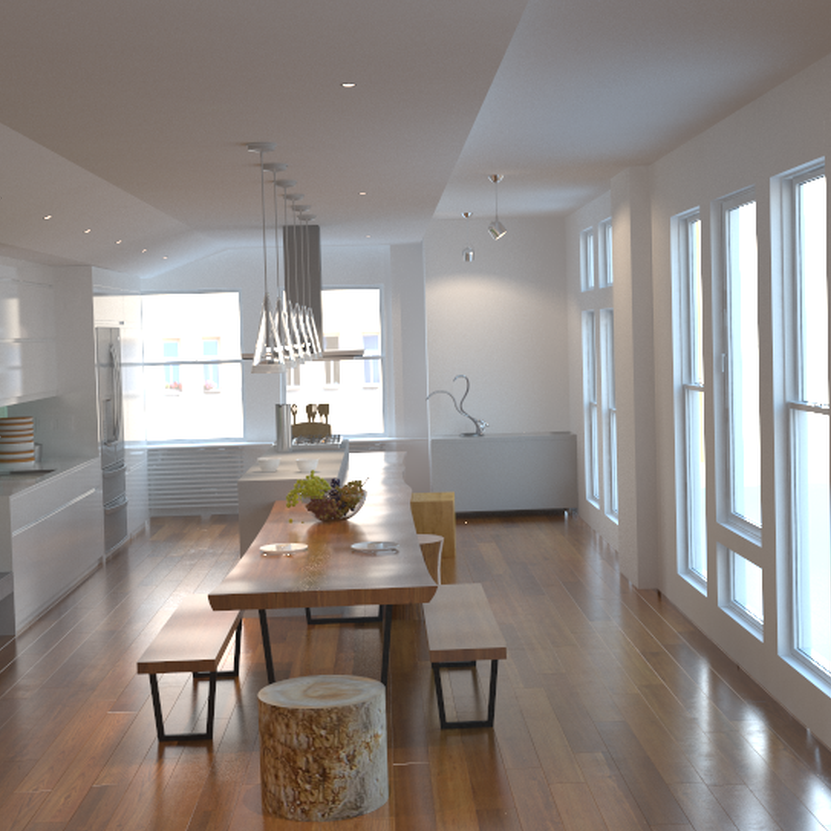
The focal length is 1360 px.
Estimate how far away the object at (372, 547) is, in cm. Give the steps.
Opposite edges: (351, 547), (399, 548)
Actual size ≈ 21.8 cm
Size in pixels = √((399 - 351)² + (548 - 547)²) = 48 px
Distance from the camera = focal length × actual size / size in pixels = 1360 × 21.8 / 48 = 617.7 cm
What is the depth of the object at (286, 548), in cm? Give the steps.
Opposite edges: (259, 548), (307, 548)
Actual size ≈ 22.2 cm
Size in pixels = 307 - 259 = 48 px
Distance from the camera = focal length × actual size / size in pixels = 1360 × 22.2 / 48 = 629.0 cm
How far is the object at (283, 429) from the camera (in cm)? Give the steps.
Opposite edges: (283, 403), (283, 451)
Actual size ≈ 35.7 cm
Size in pixels = 451 - 403 = 48 px
Distance from the camera = focal length × actual size / size in pixels = 1360 × 35.7 / 48 = 1011.5 cm
